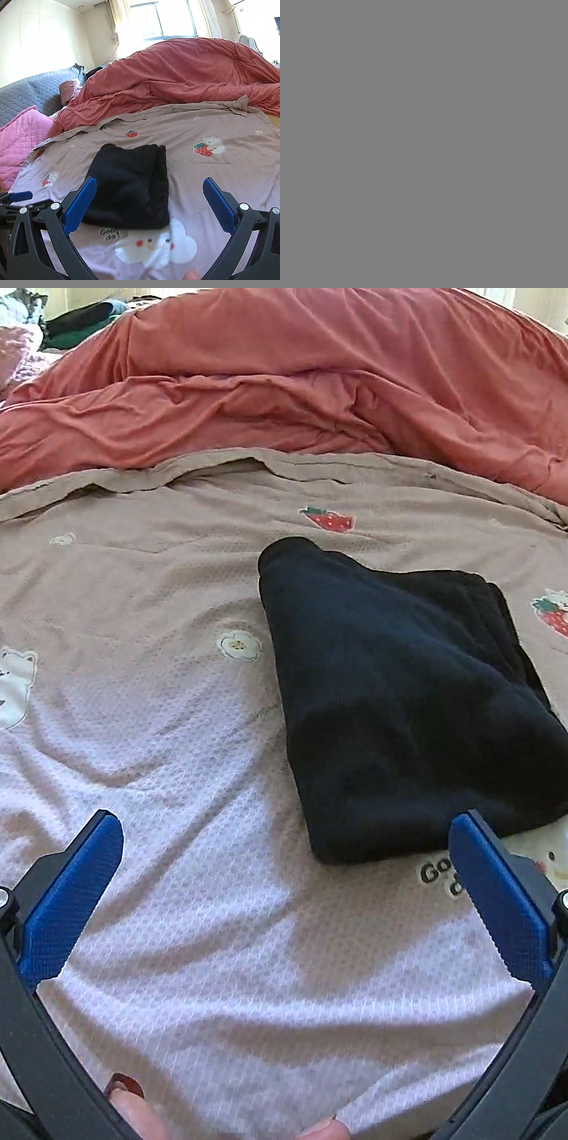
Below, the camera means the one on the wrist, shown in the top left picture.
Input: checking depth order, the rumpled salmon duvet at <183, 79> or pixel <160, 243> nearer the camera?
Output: pixel <160, 243>
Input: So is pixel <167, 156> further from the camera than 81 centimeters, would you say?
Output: No.
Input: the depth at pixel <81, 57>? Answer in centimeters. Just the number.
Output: 209.1
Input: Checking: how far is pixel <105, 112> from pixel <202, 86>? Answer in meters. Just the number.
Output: 0.528
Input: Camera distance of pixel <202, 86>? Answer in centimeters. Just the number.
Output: 58.1
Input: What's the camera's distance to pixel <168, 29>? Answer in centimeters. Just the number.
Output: 238.2
